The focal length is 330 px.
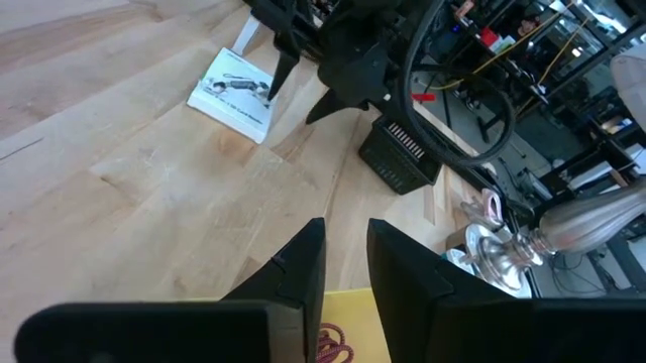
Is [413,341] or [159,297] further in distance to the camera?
[159,297]

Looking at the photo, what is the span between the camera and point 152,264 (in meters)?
0.222

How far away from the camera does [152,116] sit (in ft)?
0.963

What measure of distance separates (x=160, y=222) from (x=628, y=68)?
47.8 cm

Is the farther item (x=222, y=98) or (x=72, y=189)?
(x=222, y=98)

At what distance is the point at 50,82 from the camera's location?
0.835ft

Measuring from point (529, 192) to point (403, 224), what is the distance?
3.743 m

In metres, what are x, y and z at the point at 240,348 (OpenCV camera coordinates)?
(-0.009, 0.018, 0.035)

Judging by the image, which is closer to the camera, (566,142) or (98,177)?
(98,177)

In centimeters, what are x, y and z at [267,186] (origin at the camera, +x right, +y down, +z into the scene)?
(-5.4, 0.6, 32.9)

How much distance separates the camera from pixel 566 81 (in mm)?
3432

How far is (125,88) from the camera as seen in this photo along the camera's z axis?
29.4 cm

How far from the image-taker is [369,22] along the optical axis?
0.944 feet

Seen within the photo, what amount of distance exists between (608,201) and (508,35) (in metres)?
3.897

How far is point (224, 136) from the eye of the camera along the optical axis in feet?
1.091

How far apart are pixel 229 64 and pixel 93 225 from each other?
9.55 inches

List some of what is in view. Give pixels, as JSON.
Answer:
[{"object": "maroon tie", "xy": [328, 347]}]

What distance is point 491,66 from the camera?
11.845 feet
